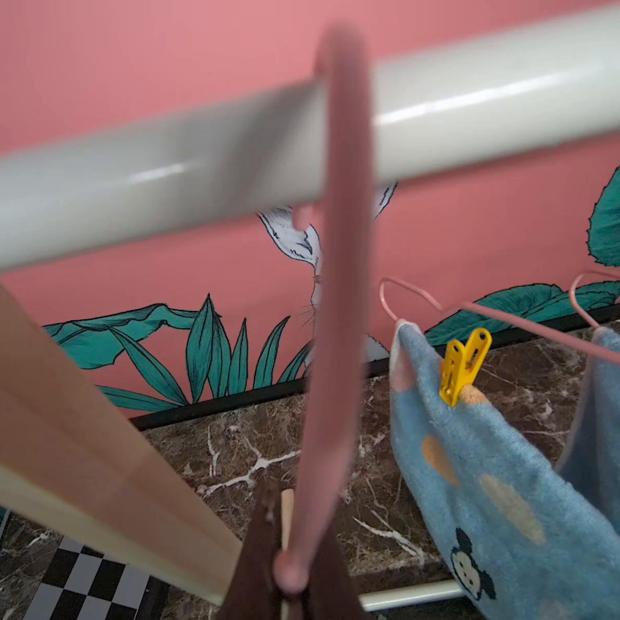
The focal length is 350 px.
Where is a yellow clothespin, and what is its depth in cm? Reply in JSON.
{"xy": [465, 356], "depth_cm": 21.8}
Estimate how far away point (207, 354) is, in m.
0.51
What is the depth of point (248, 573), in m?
0.07
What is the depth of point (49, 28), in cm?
26.6
